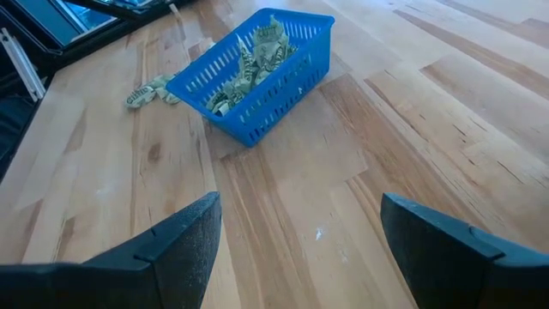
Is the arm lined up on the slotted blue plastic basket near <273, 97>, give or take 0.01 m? no
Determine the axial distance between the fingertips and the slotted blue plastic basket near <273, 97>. About 0.173 m along the axis.
